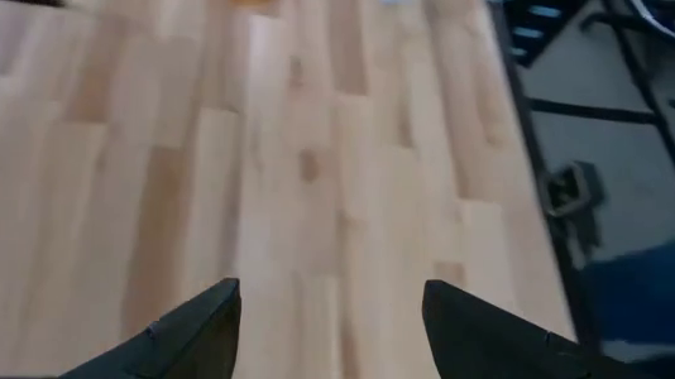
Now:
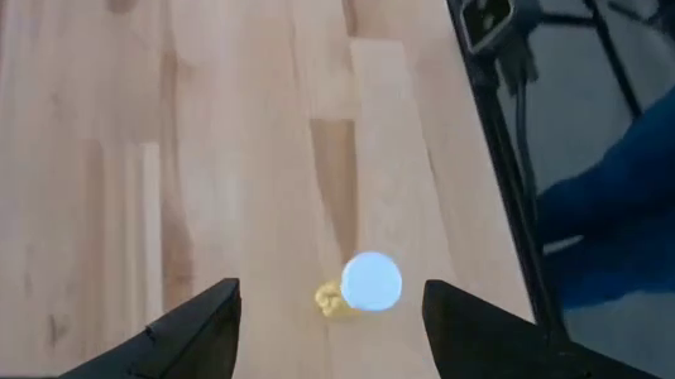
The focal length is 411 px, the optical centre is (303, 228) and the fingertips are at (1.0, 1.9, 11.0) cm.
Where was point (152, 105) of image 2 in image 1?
[331, 248]
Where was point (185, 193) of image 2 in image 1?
[353, 312]
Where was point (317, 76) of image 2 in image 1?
[439, 230]
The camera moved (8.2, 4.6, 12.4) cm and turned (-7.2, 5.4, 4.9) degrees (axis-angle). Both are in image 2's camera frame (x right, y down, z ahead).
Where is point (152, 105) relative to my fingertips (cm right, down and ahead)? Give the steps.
Same point in image 1: (331, 248)
Lens distortion: small
Corrected for the turn = (331, 248) rotated by (7.2, -5.4, -4.9) degrees = (292, 196)
Shift in x = 292 - 152 = 140 px
Pixels from centre = 292 - 303 = -11 px
Depth = (focal length * move right - pixels from centre * move ahead) / shift = (411 * 8.2 - (-11) * 12.4) / 140 = (3370.2 - (-136.4)) / 140 = 3506.6 / 140 = 25.0 cm
Right of the camera = (x - centre x) * depth / focal length = (152 - 303) * 25.0 / 411 = -9.2 cm
Down from the camera = (y - centre y) * depth / focal length = (105 - 228) * 25.0 / 411 = -7.5 cm
Offset = (right, down, depth) - fingertips = (-9.2, -7.5, 25.0) - (1.0, 1.9, 11.0) = (-10.2, -9.4, 14.0) cm
Is that point where the fingertips would close? no
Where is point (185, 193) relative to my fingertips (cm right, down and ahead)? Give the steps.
Same point in image 1: (353, 312)
Lens distortion: small
Corrected for the turn = (353, 312) rotated by (7.2, -5.4, -4.9) degrees = (318, 256)
Shift in x = 318 - 185 = 133 px
Pixels from centre = 318 - 303 = 15 px
Depth = (focal length * move right - pixels from centre * move ahead) / shift = (411 * 8.2 - 15 * 12.4) / 133 = (3370.2 - 186) / 133 = 3184.2 / 133 = 23.9 cm
Right of the camera = (x - centre x) * depth / focal length = (185 - 303) * 23.9 / 411 = -6.9 cm
Down from the camera = (y - centre y) * depth / focal length = (193 - 228) * 23.9 / 411 = -2.0 cm
Offset = (right, down, depth) - fingertips = (-6.9, -2.0, 23.9) - (1.0, 1.9, 11.0) = (-7.9, -3.9, 12.9) cm
Is that point where the fingertips would close? no
